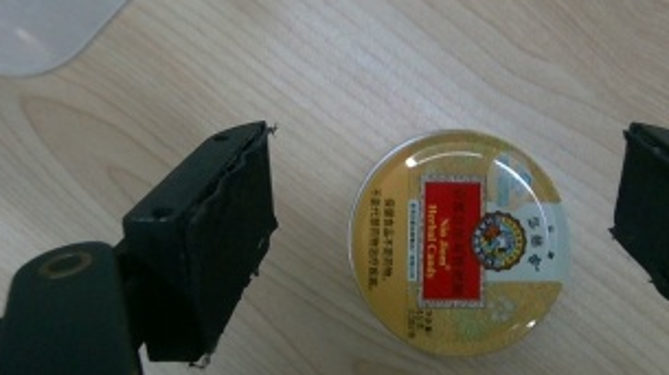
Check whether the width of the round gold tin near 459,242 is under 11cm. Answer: yes
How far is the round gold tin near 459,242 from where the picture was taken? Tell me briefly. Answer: Its depth is about 14.8cm.
